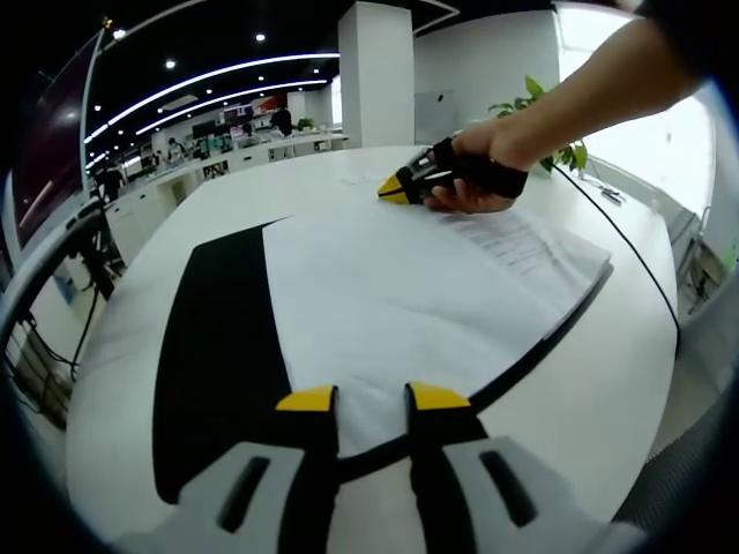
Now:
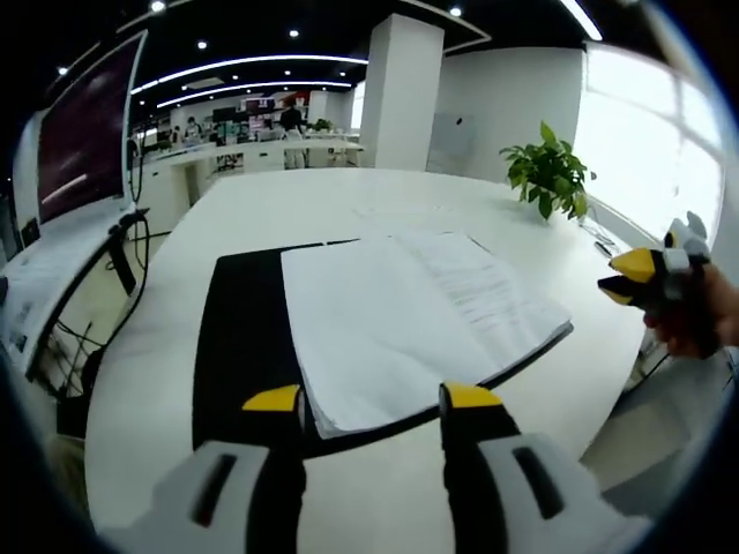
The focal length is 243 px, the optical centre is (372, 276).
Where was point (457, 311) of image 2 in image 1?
[486, 255]
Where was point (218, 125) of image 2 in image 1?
[200, 141]
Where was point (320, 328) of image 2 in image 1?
[310, 298]
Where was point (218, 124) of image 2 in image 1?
[200, 139]
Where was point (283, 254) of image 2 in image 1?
[265, 229]
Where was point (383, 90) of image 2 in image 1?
[359, 79]
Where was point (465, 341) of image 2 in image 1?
[506, 287]
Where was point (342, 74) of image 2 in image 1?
[316, 71]
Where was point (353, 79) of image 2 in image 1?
[328, 74]
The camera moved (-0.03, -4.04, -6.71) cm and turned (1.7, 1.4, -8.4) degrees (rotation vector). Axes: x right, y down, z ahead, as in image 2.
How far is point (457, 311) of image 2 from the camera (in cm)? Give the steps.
Same point in image 1: (486, 255)
Lens distortion: too large to triangulate
Depth ≈ 28.4 cm
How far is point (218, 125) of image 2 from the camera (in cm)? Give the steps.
Same point in image 1: (200, 141)
Lens distortion: too large to triangulate
Depth ≈ 380.4 cm
